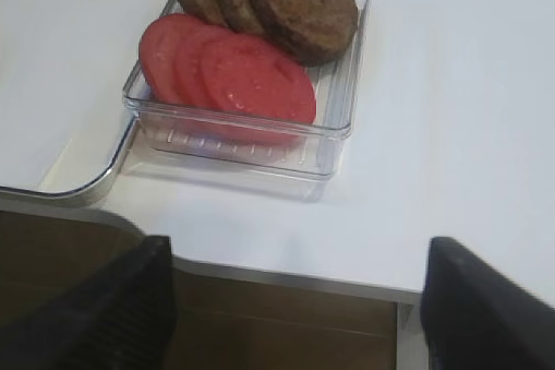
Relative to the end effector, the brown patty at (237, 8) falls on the left.
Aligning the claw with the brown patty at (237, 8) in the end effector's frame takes 41 mm to the left and 34 mm up.
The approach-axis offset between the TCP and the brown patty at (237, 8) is 269 mm.
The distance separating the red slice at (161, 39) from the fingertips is 245 mm.
